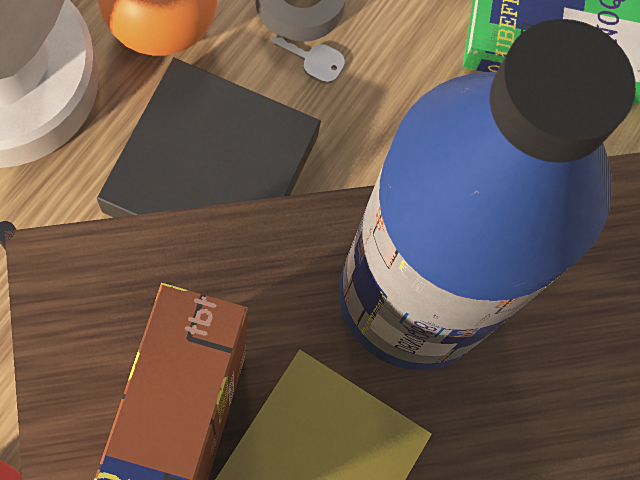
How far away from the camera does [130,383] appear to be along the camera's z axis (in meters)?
0.292

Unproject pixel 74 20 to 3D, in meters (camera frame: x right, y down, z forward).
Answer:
(-0.154, -0.138, 0.608)

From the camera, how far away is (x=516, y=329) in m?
0.398

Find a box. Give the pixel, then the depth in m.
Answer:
[207, 147], 0.598 m

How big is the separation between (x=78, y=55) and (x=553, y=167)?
0.434 meters

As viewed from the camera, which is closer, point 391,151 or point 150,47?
point 391,151

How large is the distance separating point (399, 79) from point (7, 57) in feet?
0.868

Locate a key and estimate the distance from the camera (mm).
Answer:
[316,60], 649 mm

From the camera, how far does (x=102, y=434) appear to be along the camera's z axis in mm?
371

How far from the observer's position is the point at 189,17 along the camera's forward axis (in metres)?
0.595

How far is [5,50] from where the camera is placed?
1.623 ft

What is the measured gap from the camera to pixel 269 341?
15.25 inches

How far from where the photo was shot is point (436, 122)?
25.4cm

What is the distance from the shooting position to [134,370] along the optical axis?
29.3 cm

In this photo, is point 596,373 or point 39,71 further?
point 39,71

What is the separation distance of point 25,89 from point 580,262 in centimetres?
35.2

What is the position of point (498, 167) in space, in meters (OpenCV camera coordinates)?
(0.043, -0.018, 0.236)

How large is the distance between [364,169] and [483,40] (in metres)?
0.117

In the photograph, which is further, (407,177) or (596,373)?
(596,373)
